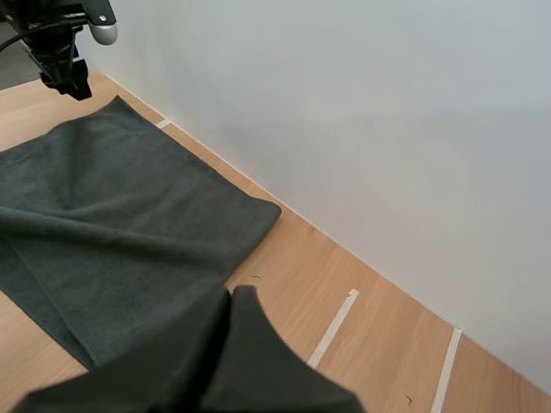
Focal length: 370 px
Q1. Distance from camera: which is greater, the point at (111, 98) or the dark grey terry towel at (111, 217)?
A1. point at (111, 98)

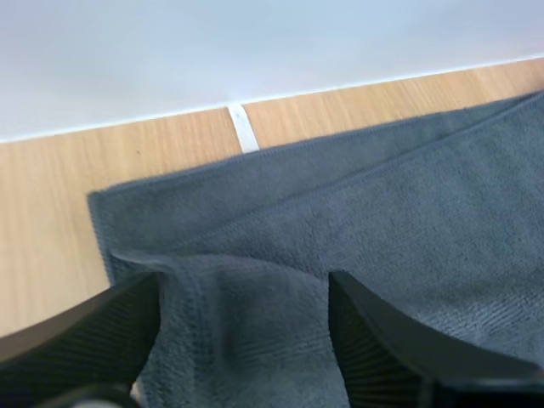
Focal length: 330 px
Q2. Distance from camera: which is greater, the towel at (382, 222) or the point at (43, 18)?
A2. towel at (382, 222)

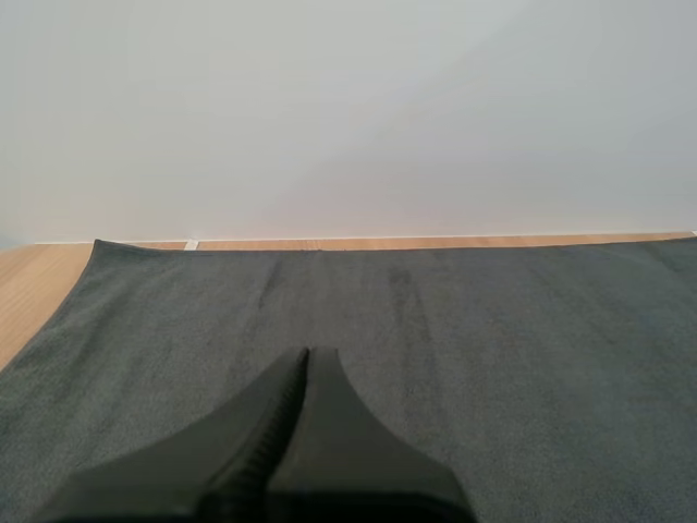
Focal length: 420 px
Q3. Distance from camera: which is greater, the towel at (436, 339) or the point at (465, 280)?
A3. point at (465, 280)

